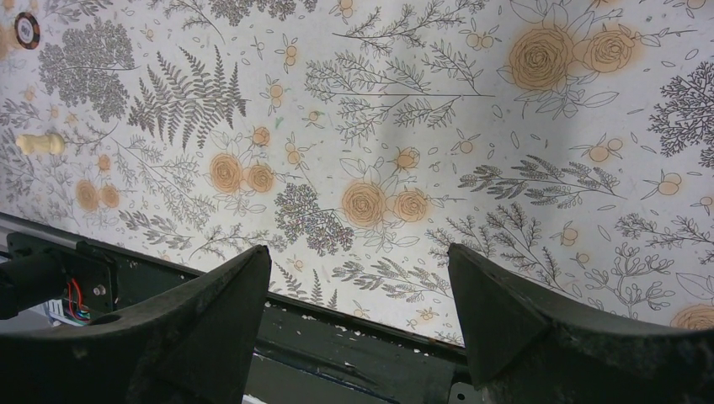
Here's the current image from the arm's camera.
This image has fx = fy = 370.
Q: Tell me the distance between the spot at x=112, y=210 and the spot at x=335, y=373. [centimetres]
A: 32.1 cm
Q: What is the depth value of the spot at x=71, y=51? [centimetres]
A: 40.2 cm
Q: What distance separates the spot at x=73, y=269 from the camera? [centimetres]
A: 46.2 cm
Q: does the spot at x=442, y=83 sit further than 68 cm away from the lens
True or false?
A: false
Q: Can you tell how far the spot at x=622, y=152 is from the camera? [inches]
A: 9.6 in
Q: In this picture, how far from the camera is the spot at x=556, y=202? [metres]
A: 0.265 m
